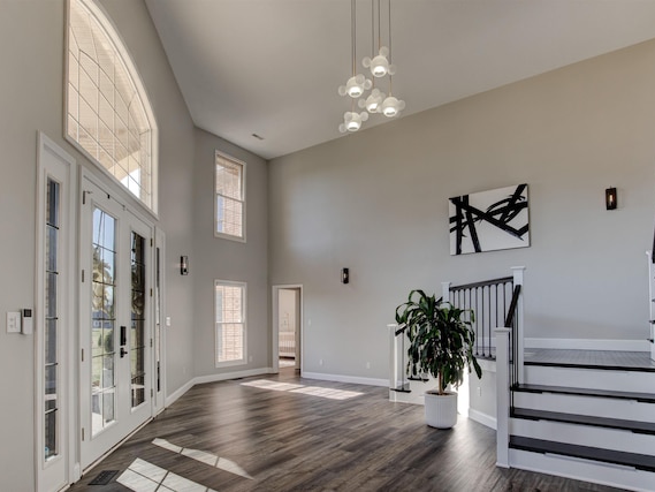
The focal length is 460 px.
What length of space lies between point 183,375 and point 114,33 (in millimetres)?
5025

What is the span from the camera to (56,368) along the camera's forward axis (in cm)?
310

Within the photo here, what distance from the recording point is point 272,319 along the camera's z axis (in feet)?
32.0

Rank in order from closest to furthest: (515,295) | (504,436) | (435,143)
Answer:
1. (504,436)
2. (515,295)
3. (435,143)

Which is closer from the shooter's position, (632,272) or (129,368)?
(129,368)

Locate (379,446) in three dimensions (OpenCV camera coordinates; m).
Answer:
(0.49, 1.89, 4.36)

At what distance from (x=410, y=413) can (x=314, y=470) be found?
2.38 meters

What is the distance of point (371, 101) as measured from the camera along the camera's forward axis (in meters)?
4.39

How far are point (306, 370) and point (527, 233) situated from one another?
4.86 metres

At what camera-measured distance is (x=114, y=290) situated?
4355 mm

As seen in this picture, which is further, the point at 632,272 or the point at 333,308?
the point at 333,308

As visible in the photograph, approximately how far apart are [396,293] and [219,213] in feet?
12.4

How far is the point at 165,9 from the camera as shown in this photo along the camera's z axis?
17.0 ft

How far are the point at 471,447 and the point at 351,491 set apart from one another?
4.99 ft

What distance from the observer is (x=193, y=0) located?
16.4 ft

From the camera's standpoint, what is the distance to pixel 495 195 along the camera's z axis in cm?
679

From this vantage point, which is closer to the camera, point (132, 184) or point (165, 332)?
point (132, 184)

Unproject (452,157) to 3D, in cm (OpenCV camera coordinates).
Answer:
(200, -142, 740)

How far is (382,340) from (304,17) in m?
5.15

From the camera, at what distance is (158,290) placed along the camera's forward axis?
5.94 m

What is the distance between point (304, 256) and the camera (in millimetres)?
9330

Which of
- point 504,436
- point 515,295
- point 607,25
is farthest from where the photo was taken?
point 607,25

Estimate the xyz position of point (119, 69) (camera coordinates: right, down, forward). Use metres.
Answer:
(-2.13, -1.80, 4.69)
